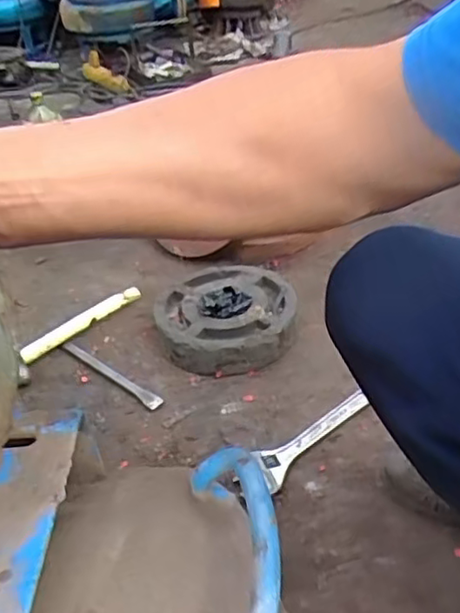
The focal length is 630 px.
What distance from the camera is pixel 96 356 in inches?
44.30

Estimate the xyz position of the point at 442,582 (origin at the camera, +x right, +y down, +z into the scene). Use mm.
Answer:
(250, 324, 703)

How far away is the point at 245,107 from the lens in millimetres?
392

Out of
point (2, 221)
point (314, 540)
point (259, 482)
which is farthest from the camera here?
point (314, 540)

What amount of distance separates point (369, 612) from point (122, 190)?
0.56 m

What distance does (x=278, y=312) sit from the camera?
107.7cm

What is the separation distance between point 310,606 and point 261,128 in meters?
0.55

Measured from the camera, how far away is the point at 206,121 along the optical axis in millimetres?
387

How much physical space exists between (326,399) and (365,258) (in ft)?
1.64

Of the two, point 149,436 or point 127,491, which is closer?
point 127,491

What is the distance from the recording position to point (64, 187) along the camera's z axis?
384 millimetres

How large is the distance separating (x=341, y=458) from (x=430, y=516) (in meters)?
0.15

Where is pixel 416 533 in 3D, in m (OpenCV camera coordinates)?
(0.235, 0.285, 0.758)

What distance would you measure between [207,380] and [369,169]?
68.9cm

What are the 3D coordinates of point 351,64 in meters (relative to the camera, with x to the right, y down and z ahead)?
(0.072, -0.141, 0.391)

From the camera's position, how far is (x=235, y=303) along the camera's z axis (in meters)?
1.09

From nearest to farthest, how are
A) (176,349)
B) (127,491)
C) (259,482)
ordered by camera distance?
(259,482) < (127,491) < (176,349)

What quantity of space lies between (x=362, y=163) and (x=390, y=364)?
0.17m

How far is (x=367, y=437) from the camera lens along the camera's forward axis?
90.4cm

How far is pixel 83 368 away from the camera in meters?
1.11

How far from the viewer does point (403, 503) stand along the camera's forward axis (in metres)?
0.79

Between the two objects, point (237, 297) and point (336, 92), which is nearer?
point (336, 92)

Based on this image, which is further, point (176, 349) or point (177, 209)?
point (176, 349)
